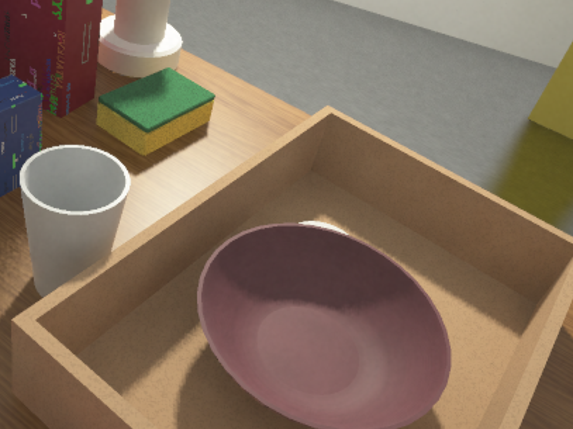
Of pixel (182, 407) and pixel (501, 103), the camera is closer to pixel (182, 407).
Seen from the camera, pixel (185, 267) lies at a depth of 20.7 inches.
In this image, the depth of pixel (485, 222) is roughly 23.6 inches.
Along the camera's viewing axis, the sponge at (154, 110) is 24.7 inches out.
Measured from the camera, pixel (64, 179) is 18.1 inches away.
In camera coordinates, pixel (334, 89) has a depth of 91.9 inches.
